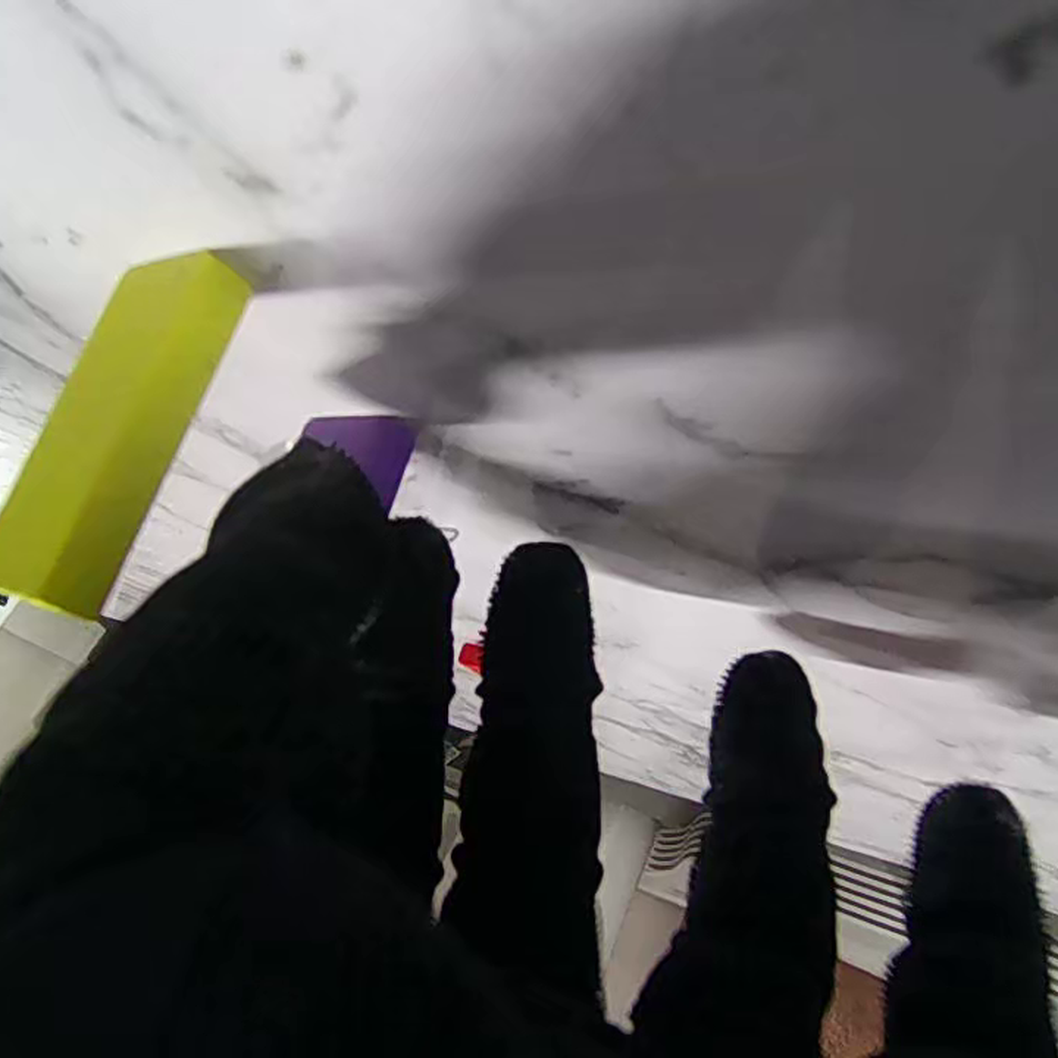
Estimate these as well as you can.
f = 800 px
Guess the length of the yellow domino.
about 1.7 inches
